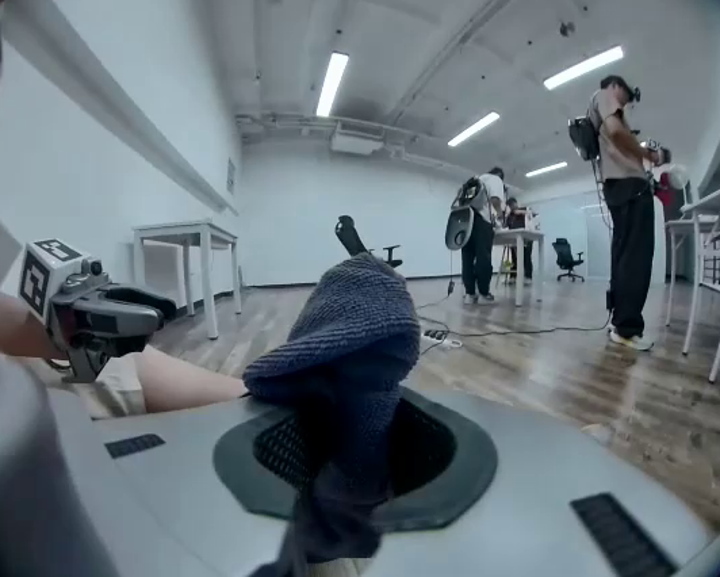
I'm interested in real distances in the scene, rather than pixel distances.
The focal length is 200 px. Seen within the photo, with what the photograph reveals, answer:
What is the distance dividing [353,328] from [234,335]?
60.85 inches

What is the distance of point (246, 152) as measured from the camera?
10.582 feet

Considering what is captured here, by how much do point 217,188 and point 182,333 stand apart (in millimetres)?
2078

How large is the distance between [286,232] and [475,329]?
11.260 ft

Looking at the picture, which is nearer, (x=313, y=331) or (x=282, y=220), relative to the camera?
(x=313, y=331)

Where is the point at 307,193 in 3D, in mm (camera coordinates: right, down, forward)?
(-1006, -1832, 3642)

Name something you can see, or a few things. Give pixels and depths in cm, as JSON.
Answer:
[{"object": "cloth", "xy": [341, 329], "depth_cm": 7.0}]

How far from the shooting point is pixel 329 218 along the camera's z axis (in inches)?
149.26

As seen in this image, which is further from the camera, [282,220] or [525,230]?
[282,220]

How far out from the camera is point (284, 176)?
3.50 metres

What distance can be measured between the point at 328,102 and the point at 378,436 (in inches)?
147.00

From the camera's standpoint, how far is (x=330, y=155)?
366.8cm

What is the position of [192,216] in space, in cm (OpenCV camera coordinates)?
(-189.9, -80.2, 186.1)

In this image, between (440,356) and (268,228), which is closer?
(440,356)

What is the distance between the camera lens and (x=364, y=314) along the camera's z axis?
2.81 inches

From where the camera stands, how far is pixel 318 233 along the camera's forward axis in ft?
12.30

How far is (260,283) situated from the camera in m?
3.58

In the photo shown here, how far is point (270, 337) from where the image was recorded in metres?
1.27
